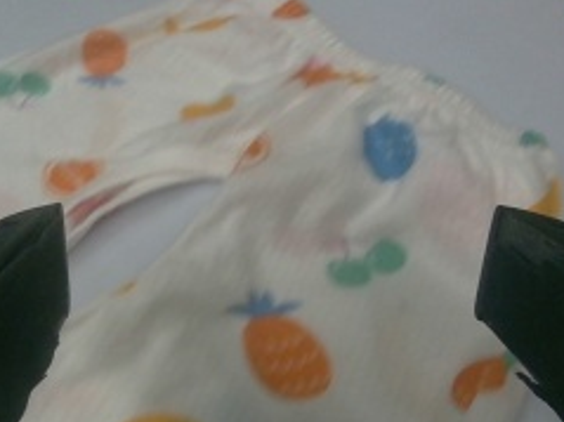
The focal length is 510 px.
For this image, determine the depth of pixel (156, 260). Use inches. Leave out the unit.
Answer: 7.2
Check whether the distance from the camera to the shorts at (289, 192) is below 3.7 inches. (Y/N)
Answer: N
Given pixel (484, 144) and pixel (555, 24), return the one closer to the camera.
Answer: pixel (484, 144)
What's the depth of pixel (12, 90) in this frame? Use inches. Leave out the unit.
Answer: 9.9
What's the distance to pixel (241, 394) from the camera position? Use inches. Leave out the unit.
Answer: 6.8
